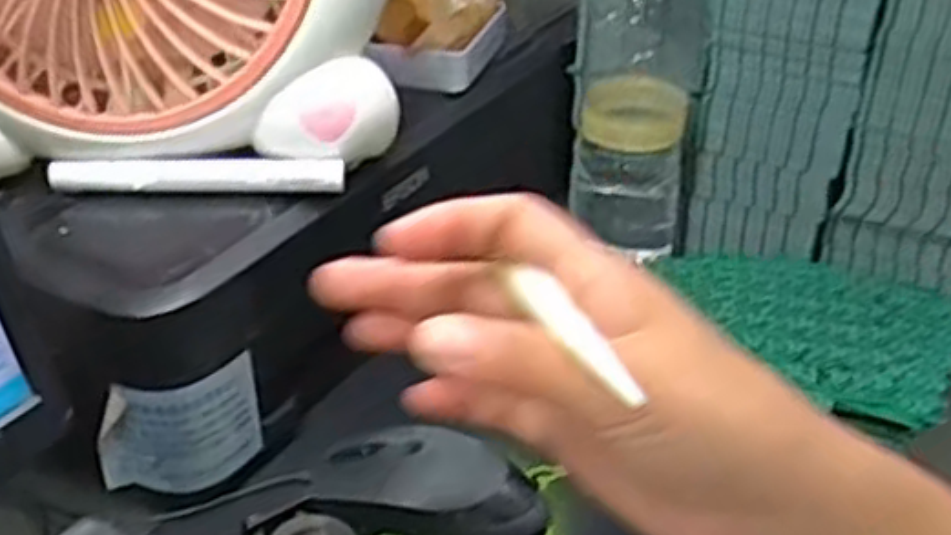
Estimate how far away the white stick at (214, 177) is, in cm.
53.1
